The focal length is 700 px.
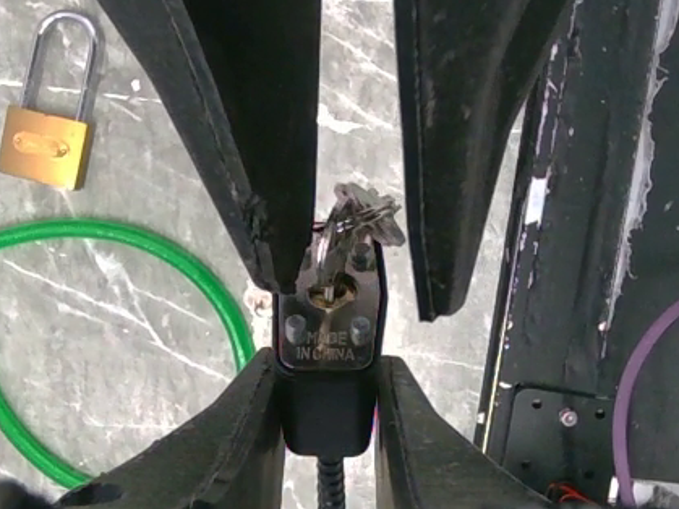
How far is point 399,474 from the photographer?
0.282 ft

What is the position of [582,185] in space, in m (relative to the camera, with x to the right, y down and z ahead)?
(0.154, -0.043, 0.437)

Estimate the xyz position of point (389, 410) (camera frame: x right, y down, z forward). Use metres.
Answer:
(0.008, 0.025, 0.110)

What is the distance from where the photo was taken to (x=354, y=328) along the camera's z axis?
0.12m

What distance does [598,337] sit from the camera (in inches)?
17.20

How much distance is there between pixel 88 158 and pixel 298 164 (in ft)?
1.35

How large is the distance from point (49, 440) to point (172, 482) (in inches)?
18.33

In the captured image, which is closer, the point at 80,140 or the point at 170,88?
the point at 170,88

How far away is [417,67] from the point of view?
0.07 m

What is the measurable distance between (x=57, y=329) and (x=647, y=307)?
39.4cm

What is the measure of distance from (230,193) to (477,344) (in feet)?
1.24

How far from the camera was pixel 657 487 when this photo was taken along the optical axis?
1.423 ft

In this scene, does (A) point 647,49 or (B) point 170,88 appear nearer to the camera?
(B) point 170,88

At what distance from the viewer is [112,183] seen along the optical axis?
1.575 ft

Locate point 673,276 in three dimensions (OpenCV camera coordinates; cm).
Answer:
(20.9, 1.4, 42.8)

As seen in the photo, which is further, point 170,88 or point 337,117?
point 337,117

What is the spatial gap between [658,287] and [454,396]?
146 mm

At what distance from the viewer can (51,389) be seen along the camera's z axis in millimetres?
492

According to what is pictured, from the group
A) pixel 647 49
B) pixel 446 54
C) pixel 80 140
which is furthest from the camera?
pixel 80 140

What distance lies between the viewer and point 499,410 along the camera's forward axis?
17.68 inches

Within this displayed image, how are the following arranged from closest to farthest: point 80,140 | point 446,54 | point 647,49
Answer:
point 446,54, point 647,49, point 80,140

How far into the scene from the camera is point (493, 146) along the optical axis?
3.51 inches

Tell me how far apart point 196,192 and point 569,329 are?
0.26m
